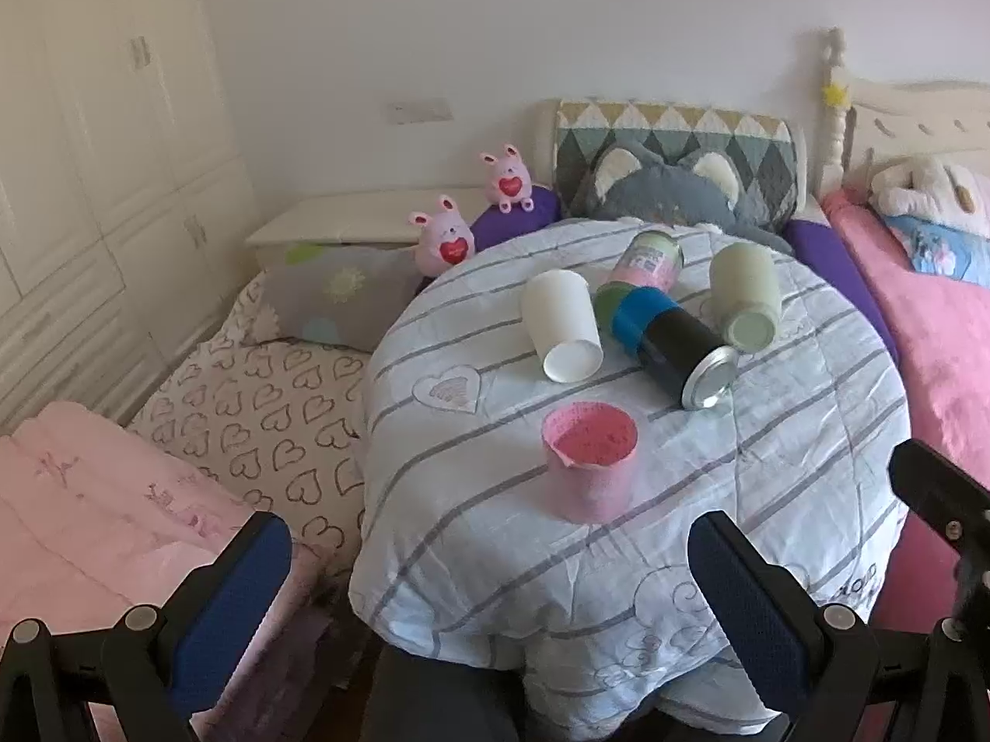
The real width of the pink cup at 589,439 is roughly 5.4 centimeters.
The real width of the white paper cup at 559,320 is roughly 6.0 centimeters.
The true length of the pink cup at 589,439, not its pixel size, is 8.3 centimeters.
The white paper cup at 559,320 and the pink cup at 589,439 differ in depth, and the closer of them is the pink cup.
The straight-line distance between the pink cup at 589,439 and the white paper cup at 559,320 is 13.1 centimeters.
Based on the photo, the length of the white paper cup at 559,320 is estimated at 10.6 centimeters.
